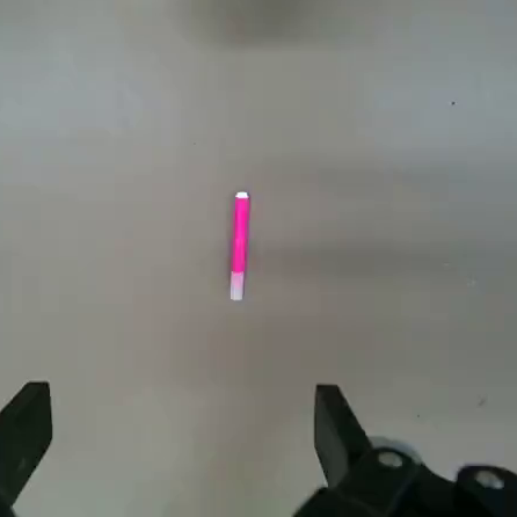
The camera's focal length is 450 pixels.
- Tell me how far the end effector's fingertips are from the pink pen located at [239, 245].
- 39.2 centimeters
